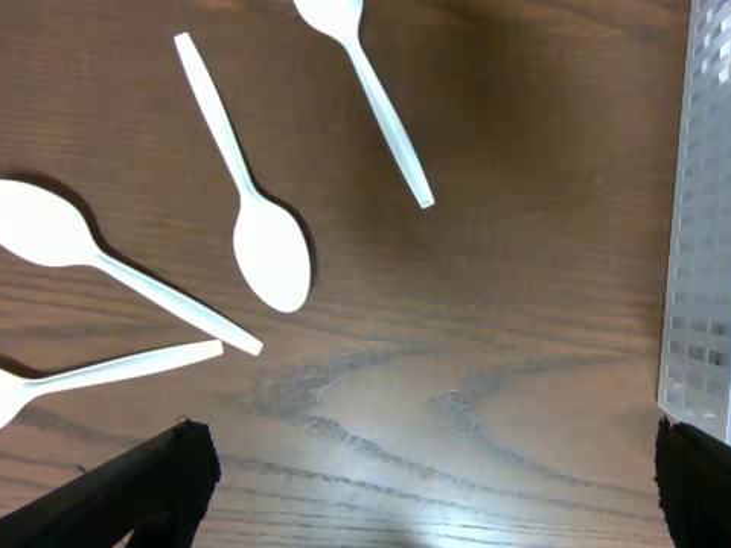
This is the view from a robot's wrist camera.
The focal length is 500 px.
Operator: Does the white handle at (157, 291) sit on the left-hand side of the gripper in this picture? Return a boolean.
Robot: True
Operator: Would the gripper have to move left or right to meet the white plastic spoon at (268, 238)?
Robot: Left
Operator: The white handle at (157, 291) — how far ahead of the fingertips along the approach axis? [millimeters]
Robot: 170 millimeters
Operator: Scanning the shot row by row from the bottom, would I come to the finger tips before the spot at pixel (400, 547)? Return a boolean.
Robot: False
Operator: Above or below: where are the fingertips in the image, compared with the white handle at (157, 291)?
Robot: Below
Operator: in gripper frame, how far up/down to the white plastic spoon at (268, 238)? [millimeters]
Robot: Down: 30 millimeters
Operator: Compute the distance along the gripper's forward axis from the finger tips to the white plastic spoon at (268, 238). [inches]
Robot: 7.3 inches
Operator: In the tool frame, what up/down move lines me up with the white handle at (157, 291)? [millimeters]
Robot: Down: 56 millimeters
